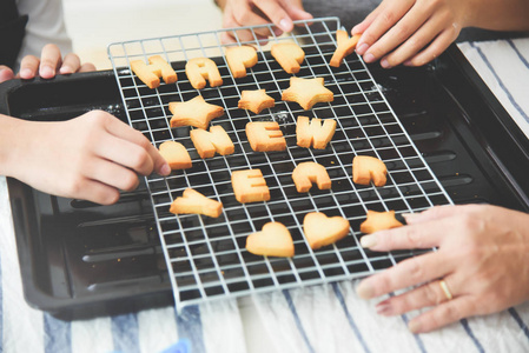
The longest visible dimension of the letter-shaped cookie located at (196,205) is 45 mm.
From the image, the width of the heart-shaped cookie located at (271,241) is estimated at 40 mm.
The span of the baked cookie located at (193,113) along its longest direction is 52 mm.
In camera coordinates, the letter-shaped cookie located at (196,205) has a depth of 756 mm.
